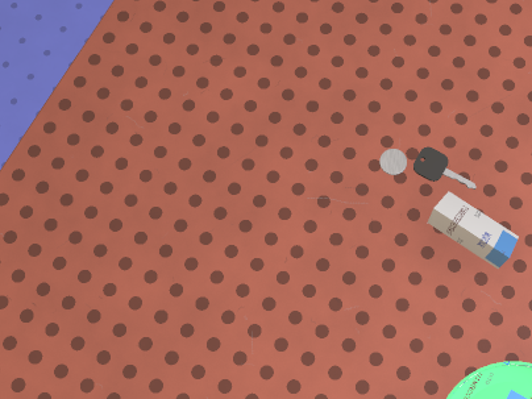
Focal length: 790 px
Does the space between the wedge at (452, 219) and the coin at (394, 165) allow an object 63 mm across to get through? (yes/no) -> no
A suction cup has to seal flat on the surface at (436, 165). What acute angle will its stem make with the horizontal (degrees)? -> 90
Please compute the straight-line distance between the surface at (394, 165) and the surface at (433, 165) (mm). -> 34
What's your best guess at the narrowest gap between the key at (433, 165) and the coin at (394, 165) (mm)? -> 6
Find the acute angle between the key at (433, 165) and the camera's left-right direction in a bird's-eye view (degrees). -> 31
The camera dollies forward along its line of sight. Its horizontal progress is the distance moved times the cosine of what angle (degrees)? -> 73
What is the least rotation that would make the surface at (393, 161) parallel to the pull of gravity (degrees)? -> 90
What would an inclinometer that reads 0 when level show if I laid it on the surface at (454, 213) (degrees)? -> 52
